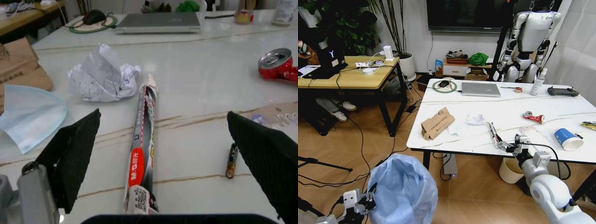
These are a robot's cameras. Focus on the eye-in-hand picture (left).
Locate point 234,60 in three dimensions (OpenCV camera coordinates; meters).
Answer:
(0.219, -0.096, 0.377)

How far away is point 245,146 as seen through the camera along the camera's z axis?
9.9 cm

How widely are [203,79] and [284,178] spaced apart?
0.276 metres

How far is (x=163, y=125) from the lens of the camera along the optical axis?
0.816 ft

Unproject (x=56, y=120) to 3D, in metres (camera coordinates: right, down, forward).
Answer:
(-0.163, 0.012, 0.266)

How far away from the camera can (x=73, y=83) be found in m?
0.287

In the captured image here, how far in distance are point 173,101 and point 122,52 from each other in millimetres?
240

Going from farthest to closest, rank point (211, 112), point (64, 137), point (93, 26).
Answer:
1. point (93, 26)
2. point (211, 112)
3. point (64, 137)

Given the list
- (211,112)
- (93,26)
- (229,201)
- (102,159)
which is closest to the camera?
(229,201)

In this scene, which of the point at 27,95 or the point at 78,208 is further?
the point at 27,95

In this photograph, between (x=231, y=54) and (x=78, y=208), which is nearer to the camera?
(x=78, y=208)

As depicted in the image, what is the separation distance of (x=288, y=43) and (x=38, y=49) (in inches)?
30.61

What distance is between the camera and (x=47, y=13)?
1190mm

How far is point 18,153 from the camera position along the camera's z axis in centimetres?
22.6

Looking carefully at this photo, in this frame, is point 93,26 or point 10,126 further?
point 93,26

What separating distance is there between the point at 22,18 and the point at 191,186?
53.44 inches

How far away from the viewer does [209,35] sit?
0.494 metres

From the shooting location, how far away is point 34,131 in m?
0.251

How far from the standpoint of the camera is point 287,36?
45.2 cm

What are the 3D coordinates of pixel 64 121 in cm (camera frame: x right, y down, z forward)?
(-14.8, 1.3, 26.6)

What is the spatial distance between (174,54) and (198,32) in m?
0.163

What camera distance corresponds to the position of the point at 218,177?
186mm
